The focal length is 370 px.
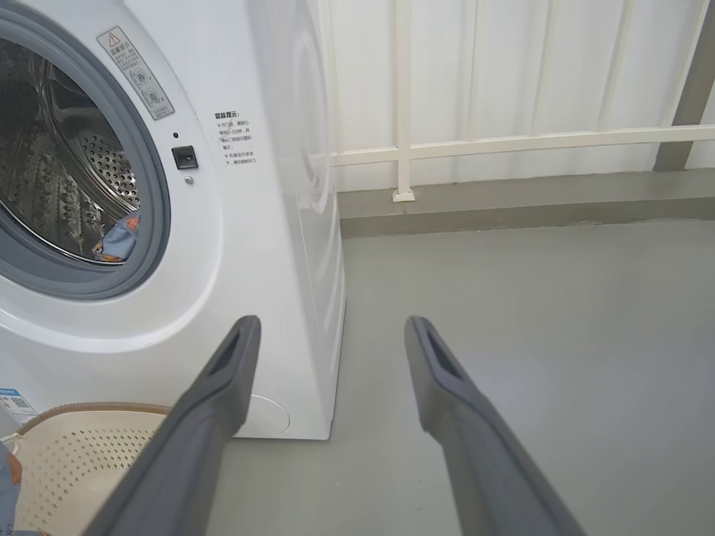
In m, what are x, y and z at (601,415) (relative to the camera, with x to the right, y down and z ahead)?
(0.369, 0.224, 0.582)

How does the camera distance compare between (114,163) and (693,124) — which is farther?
(693,124)

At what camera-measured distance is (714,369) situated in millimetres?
637

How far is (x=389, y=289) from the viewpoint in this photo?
2.955 feet

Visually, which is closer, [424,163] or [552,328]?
[552,328]

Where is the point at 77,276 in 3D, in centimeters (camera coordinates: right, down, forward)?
(-37.5, 1.2, 45.0)

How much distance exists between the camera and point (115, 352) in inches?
18.38

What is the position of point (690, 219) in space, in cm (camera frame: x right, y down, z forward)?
(91.5, -13.5, 106.5)

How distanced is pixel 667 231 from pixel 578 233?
21.9 cm

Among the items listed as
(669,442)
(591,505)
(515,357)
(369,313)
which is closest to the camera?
(591,505)

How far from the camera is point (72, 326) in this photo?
0.468 m

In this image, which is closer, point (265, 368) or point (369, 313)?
point (265, 368)

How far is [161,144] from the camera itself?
338 millimetres

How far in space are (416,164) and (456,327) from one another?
64.2 cm

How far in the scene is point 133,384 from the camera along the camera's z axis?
501mm

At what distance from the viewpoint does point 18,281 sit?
432mm

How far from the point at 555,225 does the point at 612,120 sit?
34.2 cm

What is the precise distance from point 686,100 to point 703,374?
2.721 feet

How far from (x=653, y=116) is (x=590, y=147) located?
0.548ft

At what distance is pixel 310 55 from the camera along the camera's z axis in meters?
0.451

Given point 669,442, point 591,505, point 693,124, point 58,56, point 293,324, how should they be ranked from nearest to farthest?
point 58,56, point 293,324, point 591,505, point 669,442, point 693,124

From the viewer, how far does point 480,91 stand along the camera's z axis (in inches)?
41.43

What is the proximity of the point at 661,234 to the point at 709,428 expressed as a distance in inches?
24.64
